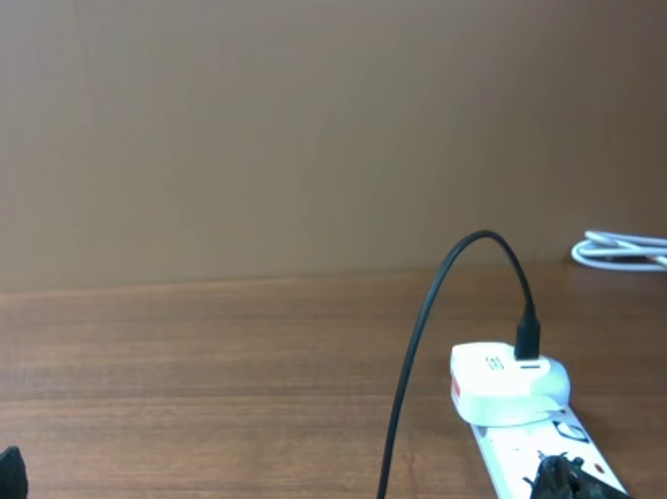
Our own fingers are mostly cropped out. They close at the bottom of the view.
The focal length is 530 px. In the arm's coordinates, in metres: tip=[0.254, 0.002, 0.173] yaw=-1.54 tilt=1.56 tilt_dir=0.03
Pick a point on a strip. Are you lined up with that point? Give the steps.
Strip: at (528, 433)
Spot straight below the gripper: below the image
Error right in the image ≈ 0.143 m
Error up in the image ≈ 0.183 m
Image right, in the arm's axes = (cos(yaw), sin(yaw)) = (cos(-1.54), sin(-1.54)) = (0.031, -1.000)
Image up, in the arm's axes = (-sin(yaw), cos(yaw)) = (1.000, 0.031)
Move = error right × image right + error up × image up = 0.143 × (0.031, -1.000) + 0.183 × (1.000, 0.031) = (0.187, -0.137) m
Goal = tip + move = (0.254, 0.002) + (0.187, -0.137) = (0.441, -0.135) m
Length of the move = √(0.187² + (-0.137)²) = 0.232 m
Lined up (within 0.02 m)? 0.232 ≥ 0.02, so no
